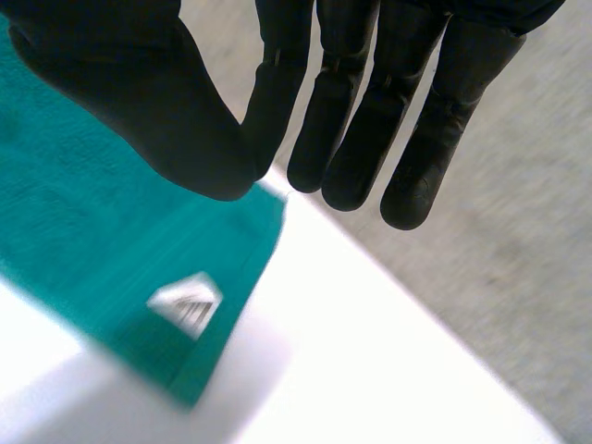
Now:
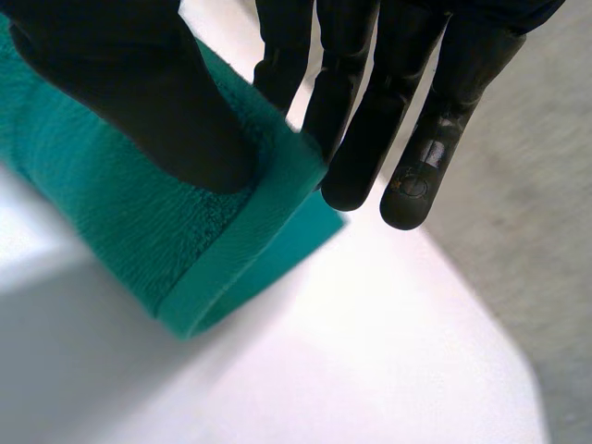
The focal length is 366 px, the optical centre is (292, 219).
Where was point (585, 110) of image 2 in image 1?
[549, 161]
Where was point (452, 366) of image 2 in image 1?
out of view
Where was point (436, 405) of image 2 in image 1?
out of view
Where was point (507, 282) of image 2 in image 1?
[514, 345]
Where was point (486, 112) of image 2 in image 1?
[455, 173]
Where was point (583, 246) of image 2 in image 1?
[584, 297]
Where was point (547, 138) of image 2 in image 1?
[520, 191]
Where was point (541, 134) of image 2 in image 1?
[513, 188]
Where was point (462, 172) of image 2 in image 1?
[444, 234]
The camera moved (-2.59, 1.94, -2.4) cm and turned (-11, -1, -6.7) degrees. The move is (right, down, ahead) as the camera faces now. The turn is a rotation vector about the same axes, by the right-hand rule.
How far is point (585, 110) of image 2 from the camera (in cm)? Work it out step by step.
Same point in image 1: (549, 161)
Lens distortion: small
With the camera's turn undone = (549, 161) rotated by (11, 1, 6.7) degrees = (580, 118)
Disparity in y = 118 - 110 = 8 px, too small to triangulate
Estimated depth ~ 50.9 cm
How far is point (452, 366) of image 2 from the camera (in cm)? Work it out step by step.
Same point in image 1: out of view, so can't triangulate
Estimated depth ~ 39.9 cm
